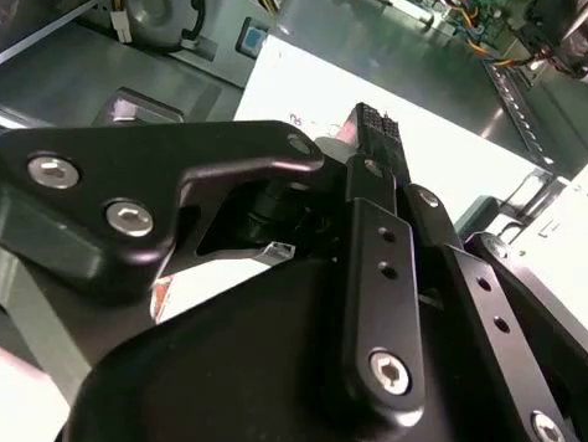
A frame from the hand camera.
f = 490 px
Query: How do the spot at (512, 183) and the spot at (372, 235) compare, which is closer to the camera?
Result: the spot at (372, 235)
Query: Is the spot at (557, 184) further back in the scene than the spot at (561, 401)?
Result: yes
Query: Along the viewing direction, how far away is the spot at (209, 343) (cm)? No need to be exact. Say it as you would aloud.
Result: seven centimetres
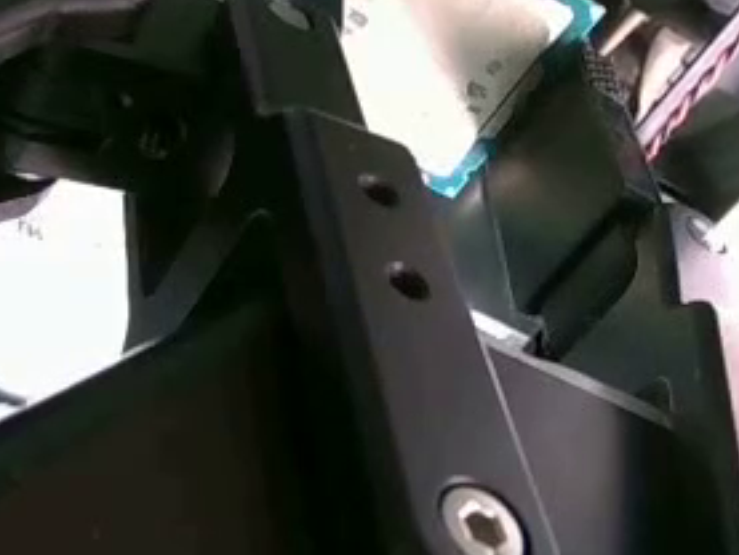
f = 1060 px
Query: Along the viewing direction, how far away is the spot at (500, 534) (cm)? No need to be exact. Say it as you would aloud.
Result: seven centimetres
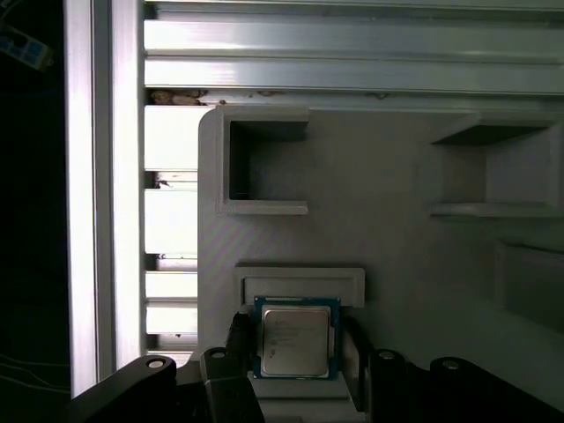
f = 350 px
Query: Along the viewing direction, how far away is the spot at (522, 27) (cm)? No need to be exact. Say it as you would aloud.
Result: seventeen centimetres
